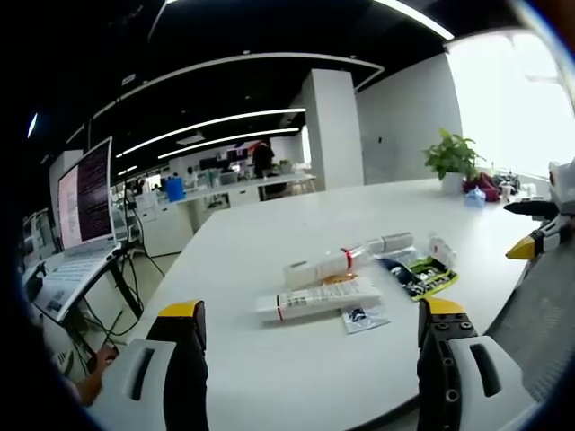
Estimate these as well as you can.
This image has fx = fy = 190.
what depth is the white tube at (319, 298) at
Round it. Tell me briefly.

From the viewpoint of this photo, the white tube at (319, 298) is 0.3 metres away.

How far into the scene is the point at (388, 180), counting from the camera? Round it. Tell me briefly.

From the lens, the point at (388, 180) is about 3.1 metres away.

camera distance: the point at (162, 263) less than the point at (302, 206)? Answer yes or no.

No

